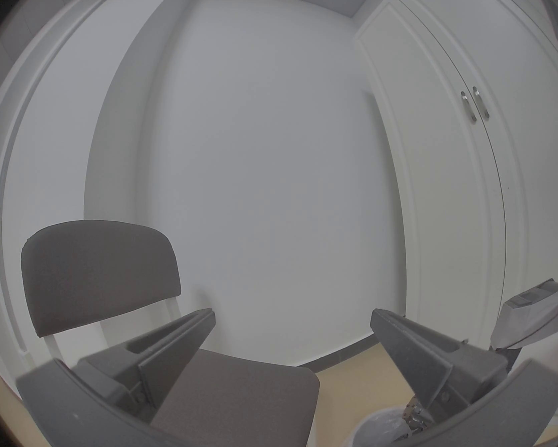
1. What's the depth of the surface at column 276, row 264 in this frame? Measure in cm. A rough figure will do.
69 cm.
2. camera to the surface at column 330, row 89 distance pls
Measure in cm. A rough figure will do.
84 cm.
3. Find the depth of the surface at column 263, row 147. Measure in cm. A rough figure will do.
71 cm.
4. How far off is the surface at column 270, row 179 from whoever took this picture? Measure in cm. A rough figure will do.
71 cm.
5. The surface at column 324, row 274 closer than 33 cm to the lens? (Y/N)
N.
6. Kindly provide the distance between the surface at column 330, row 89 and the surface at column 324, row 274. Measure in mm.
1043 mm.
